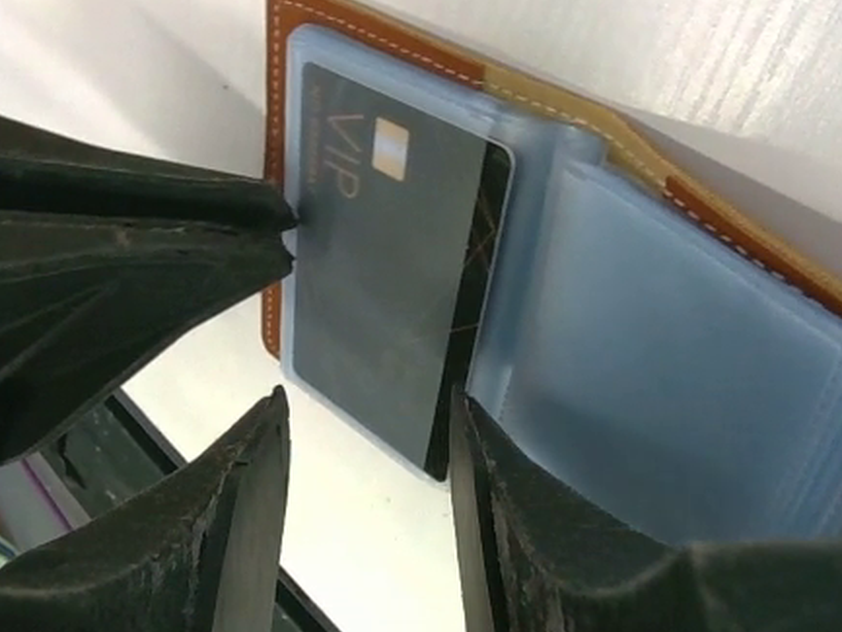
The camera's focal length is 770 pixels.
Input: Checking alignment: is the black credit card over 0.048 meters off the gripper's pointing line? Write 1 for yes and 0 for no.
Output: 0
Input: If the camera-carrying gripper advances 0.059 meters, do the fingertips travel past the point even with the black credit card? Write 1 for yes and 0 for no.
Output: 1
